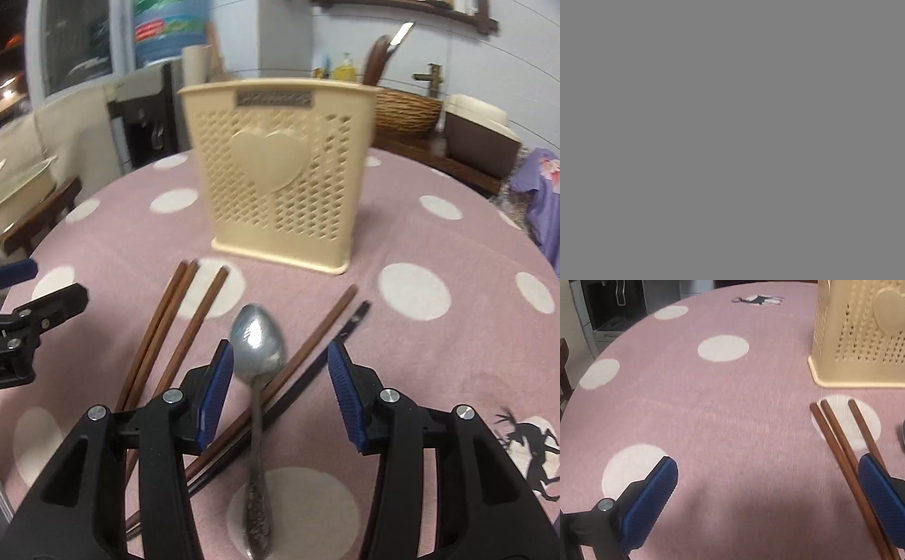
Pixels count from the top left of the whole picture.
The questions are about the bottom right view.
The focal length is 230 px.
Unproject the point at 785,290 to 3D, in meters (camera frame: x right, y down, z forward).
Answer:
(0.120, -0.310, 0.469)

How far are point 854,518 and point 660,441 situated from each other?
173mm

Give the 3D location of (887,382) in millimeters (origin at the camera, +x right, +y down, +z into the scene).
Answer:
(180, -40, 218)

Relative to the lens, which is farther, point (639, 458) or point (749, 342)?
point (749, 342)

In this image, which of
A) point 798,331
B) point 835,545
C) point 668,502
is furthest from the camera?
point 798,331

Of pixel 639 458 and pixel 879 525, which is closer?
pixel 879 525

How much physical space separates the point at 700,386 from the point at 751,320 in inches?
7.01

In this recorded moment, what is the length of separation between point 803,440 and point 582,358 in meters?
0.982

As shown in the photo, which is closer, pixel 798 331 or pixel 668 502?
pixel 668 502

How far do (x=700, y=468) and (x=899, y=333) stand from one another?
226 mm

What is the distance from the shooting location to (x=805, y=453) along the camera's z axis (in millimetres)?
180

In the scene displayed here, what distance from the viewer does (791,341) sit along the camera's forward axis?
300mm

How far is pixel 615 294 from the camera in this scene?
26.27 inches

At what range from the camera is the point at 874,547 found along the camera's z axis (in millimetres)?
119

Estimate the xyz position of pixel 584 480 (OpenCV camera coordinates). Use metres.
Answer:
(-0.139, 0.060, 0.175)

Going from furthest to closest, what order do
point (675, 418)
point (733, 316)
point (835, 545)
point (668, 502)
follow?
point (733, 316) → point (675, 418) → point (668, 502) → point (835, 545)

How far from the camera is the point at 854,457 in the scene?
168 mm

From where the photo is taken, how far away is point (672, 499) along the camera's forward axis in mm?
163

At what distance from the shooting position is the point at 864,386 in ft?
0.728

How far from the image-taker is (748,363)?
26.9 cm

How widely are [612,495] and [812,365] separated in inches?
9.85

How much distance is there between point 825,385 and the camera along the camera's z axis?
228mm

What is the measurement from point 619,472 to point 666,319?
31.1 cm
